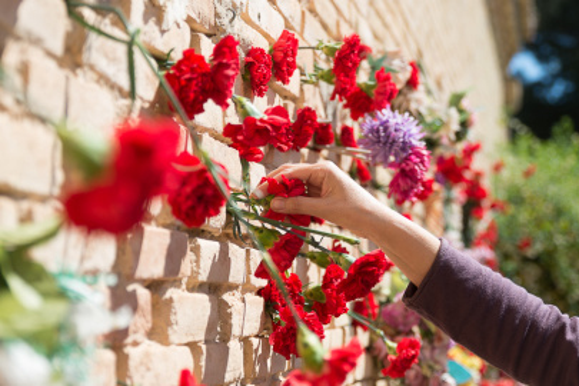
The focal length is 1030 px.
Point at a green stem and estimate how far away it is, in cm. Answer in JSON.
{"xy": [202, 155], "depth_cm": 87.3}
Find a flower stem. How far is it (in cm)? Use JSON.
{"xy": [302, 228], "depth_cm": 103.5}
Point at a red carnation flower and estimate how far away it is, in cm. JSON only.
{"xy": [127, 177], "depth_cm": 67.1}
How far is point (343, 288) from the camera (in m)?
1.109
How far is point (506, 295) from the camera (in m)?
1.073
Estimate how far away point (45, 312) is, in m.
0.715
